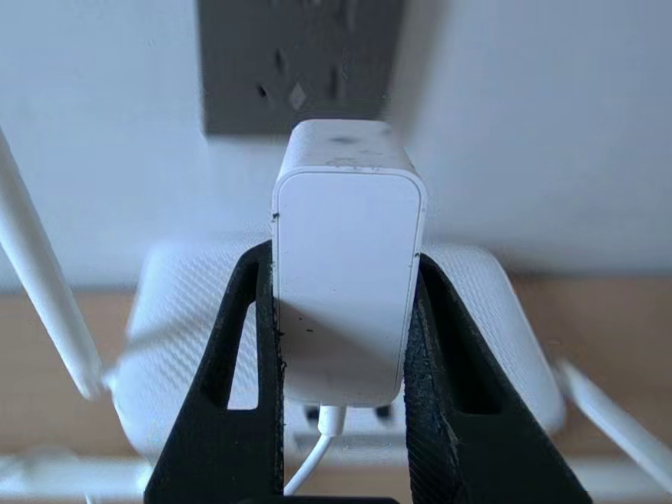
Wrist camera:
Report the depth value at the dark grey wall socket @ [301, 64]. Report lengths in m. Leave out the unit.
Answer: 0.218
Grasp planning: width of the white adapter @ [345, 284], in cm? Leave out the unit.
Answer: 2.9
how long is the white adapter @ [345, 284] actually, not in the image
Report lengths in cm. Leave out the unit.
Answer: 6.9
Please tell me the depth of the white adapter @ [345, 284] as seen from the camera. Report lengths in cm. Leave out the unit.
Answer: 10.4
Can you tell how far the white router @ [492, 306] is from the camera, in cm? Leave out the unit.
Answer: 27.5
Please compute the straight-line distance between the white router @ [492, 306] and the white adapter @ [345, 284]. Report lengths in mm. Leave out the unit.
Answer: 198
